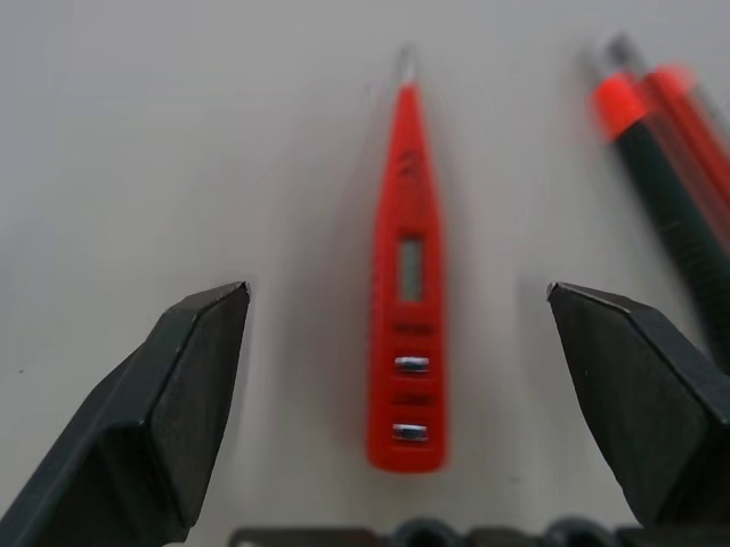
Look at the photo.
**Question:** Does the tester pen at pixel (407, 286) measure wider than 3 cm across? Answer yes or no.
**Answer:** no

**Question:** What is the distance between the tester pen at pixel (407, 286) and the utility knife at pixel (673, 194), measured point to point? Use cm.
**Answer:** 8 cm

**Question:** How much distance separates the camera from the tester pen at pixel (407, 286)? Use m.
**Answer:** 0.10 m

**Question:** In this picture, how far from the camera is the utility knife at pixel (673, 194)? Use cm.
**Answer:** 12 cm

